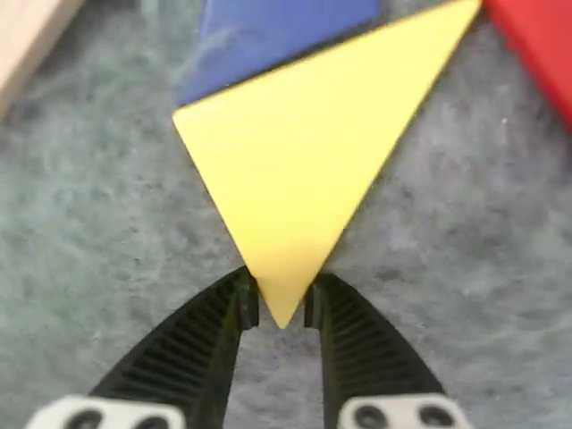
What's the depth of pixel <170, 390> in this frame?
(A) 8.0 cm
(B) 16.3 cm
A
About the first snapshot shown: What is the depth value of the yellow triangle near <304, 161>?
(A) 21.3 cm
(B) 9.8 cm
B
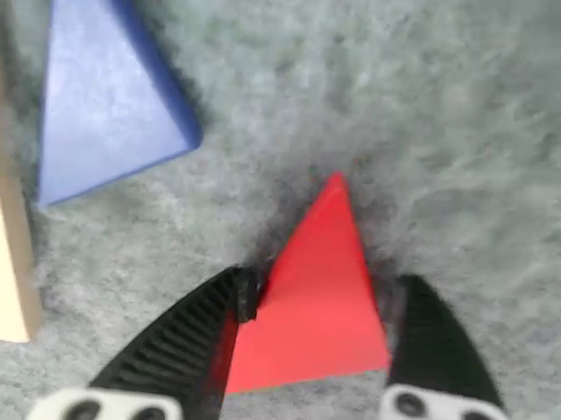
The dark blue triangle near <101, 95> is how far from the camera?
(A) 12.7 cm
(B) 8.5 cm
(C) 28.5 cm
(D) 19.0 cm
B
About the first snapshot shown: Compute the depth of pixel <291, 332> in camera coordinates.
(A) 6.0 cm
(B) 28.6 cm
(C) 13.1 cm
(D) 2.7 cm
C
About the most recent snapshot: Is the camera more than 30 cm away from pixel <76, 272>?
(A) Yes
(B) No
B
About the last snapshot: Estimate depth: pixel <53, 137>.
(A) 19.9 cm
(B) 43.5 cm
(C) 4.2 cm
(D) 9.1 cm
D
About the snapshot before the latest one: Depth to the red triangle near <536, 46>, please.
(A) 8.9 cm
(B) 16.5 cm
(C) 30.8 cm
A
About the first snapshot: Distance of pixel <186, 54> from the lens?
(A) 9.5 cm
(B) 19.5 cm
A
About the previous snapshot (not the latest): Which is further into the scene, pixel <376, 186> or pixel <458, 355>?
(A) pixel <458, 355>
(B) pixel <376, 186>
A
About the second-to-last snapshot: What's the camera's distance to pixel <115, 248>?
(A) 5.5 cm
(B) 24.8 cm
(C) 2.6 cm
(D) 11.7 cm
D
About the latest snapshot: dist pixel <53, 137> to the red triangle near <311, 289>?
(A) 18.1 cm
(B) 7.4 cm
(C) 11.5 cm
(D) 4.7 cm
B
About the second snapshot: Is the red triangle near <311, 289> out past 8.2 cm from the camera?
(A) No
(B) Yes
B
